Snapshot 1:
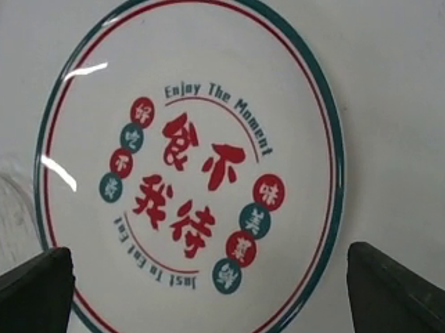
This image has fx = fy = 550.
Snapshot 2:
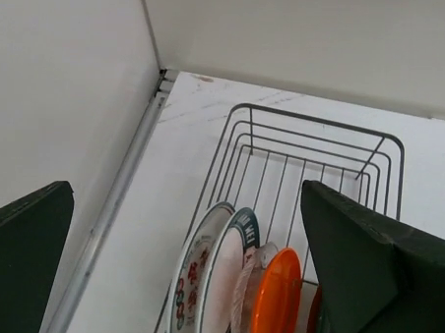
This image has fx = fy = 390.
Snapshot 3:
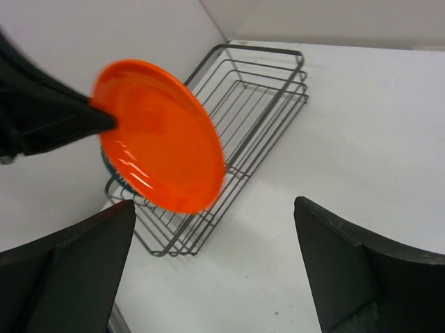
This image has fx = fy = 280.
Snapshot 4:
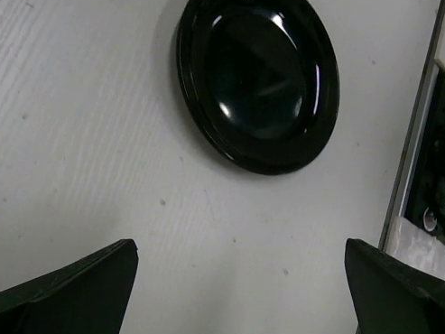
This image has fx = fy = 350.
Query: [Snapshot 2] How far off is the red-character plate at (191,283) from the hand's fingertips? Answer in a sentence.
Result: The separation between the fingertips and the red-character plate at (191,283) measures 29.0 centimeters.
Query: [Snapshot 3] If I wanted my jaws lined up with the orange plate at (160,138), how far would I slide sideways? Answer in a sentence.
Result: I need to move sideways to line up with the orange plate at (160,138), and the move is 5.5 centimeters left.
